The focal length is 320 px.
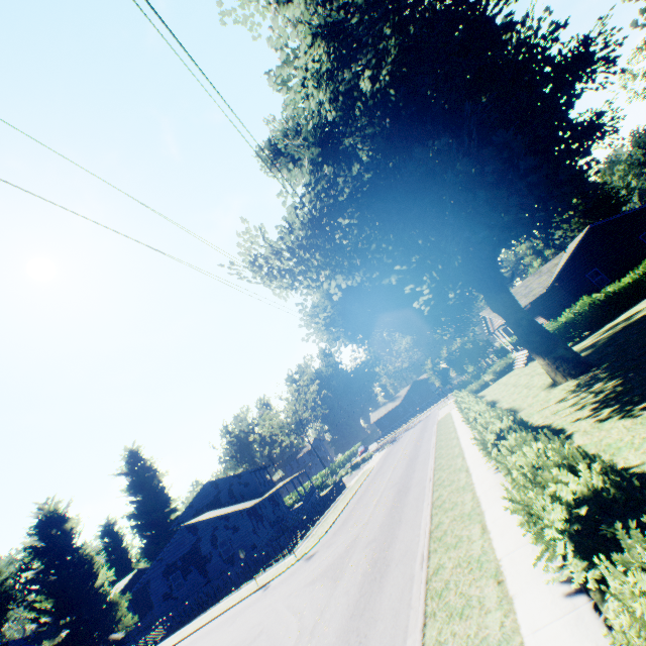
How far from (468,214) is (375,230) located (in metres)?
3.42

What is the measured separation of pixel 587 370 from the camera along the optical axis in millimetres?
15883

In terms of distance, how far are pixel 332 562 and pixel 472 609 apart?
35.0ft

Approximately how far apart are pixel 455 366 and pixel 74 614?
166 ft

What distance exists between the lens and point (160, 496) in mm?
56125

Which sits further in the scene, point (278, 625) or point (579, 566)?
point (278, 625)

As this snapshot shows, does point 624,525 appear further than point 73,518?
No

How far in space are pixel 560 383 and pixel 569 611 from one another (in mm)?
15051

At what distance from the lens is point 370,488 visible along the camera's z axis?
26.3 metres

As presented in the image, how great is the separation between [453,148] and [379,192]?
3.05 m

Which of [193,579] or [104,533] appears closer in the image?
[193,579]

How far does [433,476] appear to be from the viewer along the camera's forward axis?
16469 millimetres

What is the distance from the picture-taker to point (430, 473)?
18.0m

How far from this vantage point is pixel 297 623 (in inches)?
441

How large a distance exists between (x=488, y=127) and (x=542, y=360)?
1216cm

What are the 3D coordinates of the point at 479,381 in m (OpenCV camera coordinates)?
(17.90, 6.62, 36.84)

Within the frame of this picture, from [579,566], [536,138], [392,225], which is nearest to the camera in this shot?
[579,566]

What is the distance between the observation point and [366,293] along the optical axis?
18.0 meters

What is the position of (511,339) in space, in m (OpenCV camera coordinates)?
(27.90, 2.47, 47.88)

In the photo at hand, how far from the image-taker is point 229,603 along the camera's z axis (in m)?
21.2

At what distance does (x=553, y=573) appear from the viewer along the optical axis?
5645 mm

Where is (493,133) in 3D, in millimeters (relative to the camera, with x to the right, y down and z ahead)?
(6640, -7388, 12609)

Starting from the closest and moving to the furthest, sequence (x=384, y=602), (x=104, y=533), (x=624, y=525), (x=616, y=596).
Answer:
1. (x=616, y=596)
2. (x=624, y=525)
3. (x=384, y=602)
4. (x=104, y=533)
